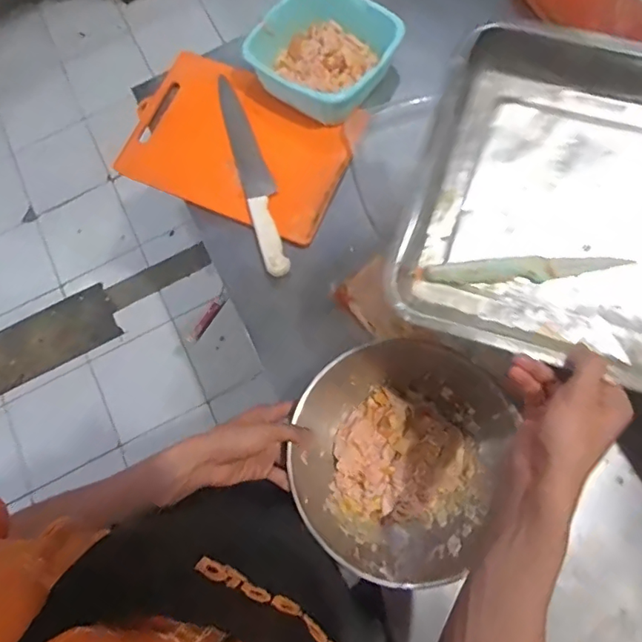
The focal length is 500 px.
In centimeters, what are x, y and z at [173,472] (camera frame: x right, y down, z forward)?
(-15.8, 16.2, 53.9)

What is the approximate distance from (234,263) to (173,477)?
336 mm

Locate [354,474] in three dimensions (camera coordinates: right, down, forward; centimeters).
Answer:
(4.2, 19.2, 62.9)

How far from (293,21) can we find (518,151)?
0.483 m

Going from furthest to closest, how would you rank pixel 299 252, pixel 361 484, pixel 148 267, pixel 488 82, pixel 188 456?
pixel 148 267 > pixel 299 252 > pixel 361 484 > pixel 188 456 > pixel 488 82

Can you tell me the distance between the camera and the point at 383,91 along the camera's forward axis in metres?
0.832

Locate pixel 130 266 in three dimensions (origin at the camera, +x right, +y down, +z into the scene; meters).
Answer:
(-0.652, -0.187, 1.726)

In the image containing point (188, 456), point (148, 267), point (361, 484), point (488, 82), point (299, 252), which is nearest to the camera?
point (488, 82)

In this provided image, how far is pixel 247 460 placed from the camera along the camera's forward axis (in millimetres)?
585

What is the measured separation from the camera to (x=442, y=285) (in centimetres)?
47.9

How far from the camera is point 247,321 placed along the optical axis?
2.413 feet

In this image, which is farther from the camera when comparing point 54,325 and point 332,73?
point 54,325

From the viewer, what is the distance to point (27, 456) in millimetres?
1663

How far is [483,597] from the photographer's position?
406 mm

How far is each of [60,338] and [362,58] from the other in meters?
1.387

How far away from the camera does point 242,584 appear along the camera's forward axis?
1.085 feet

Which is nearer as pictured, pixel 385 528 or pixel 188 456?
pixel 188 456

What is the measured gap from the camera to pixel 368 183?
30.33 inches

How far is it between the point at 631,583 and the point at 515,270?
1.431 feet

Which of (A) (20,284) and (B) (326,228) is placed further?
(A) (20,284)

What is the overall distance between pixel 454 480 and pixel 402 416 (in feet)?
0.327

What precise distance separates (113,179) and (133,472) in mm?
1566

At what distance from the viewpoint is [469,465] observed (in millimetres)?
643
